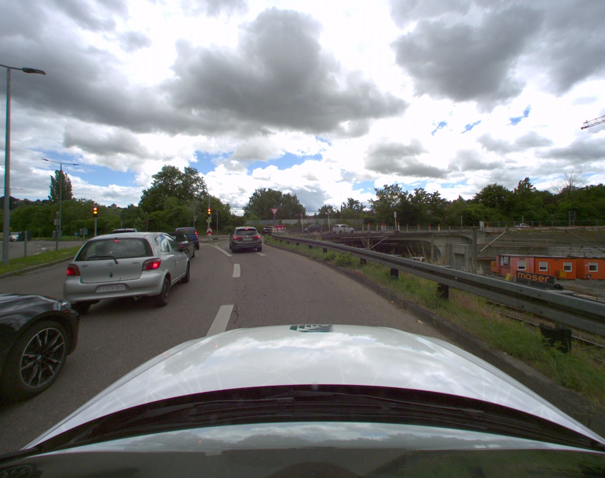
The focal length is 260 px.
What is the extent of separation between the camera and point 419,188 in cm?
6104

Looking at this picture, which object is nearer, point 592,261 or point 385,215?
point 592,261

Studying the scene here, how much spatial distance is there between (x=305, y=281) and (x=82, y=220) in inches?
2886

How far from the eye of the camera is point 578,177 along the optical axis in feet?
191

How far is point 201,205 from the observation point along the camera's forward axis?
51.3m

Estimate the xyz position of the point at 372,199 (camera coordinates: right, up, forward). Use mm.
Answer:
(16249, 9214, 60807)

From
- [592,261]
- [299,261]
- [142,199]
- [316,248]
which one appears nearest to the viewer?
[299,261]

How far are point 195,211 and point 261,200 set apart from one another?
32.8m

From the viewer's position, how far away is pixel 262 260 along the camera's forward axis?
39.2 ft

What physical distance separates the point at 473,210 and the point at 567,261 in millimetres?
27286

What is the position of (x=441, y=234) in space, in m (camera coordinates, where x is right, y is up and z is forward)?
(22.77, 0.79, 42.65)

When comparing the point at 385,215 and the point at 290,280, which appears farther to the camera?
the point at 385,215

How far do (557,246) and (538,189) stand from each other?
93.6 ft

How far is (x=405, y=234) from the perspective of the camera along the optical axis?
41.0m

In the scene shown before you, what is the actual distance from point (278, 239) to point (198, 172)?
4291 centimetres

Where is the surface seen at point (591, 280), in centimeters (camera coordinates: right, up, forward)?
(3256, -461, 2930)

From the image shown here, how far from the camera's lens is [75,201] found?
208 feet

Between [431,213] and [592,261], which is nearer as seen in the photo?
[592,261]

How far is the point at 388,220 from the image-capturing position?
58.2 meters

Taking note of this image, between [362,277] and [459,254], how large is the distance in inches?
1691

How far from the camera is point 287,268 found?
9.63 metres

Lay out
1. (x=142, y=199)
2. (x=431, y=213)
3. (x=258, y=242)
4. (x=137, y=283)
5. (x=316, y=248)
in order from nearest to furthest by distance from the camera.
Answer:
(x=137, y=283) → (x=316, y=248) → (x=258, y=242) → (x=142, y=199) → (x=431, y=213)

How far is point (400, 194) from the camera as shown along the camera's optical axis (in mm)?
59503
